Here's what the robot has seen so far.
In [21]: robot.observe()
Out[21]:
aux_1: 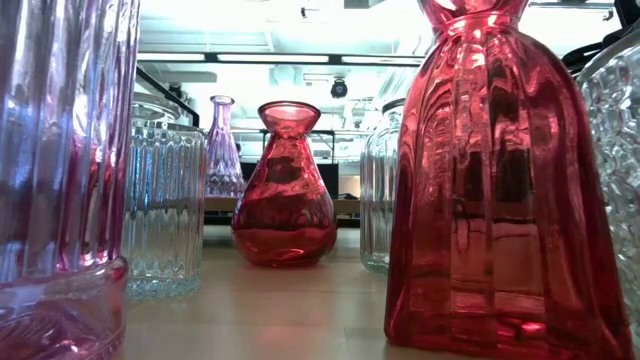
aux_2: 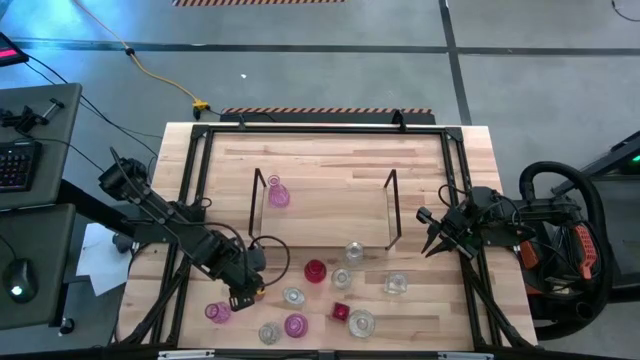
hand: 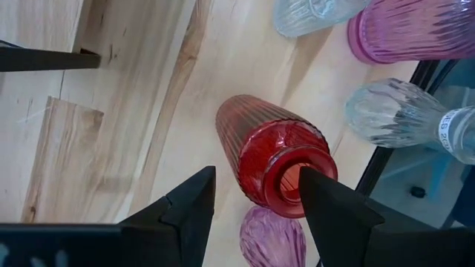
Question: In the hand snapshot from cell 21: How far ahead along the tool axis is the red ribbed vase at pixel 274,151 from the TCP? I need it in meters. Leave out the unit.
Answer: 0.007

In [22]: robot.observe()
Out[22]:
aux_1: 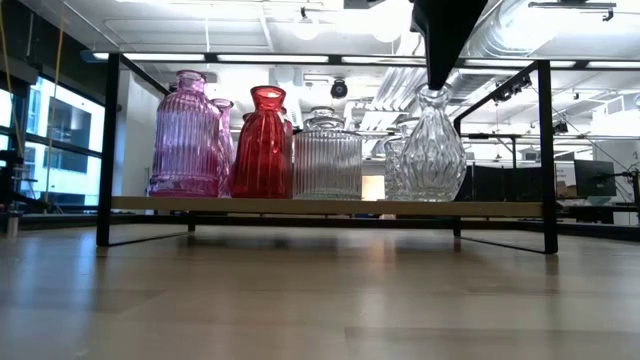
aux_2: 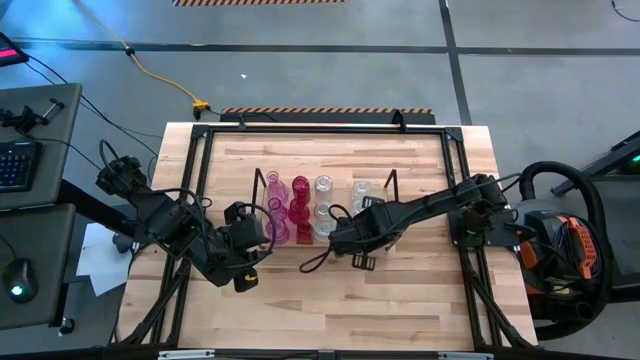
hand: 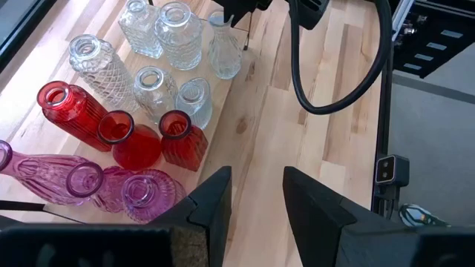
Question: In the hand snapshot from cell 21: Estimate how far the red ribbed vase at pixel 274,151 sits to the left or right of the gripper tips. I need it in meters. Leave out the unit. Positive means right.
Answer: 0.007

